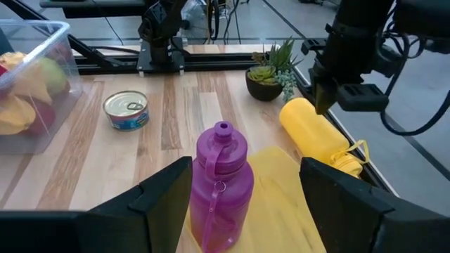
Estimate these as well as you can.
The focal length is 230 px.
In this wrist-cam shot, is the purple bottle at (222,176) on the left or the right side of the fingers?
left
Quick one: lateral offset from the jaws to the yellow bottle at (320,141)? Round it. Spell it out.
sixteen centimetres to the right
Horizontal alignment with the tin can at (125,108) requires moving which way, left or right?
left
From the fingertips, how far forward (along the gripper axis) is the tin can at (125,108)? Round it. Spell it out.
thirty-five centimetres
Need the vertical delta between the gripper's pointing axis and the purple bottle at (222,176) in gripper coordinates. Round it. Spell it out.
six centimetres down
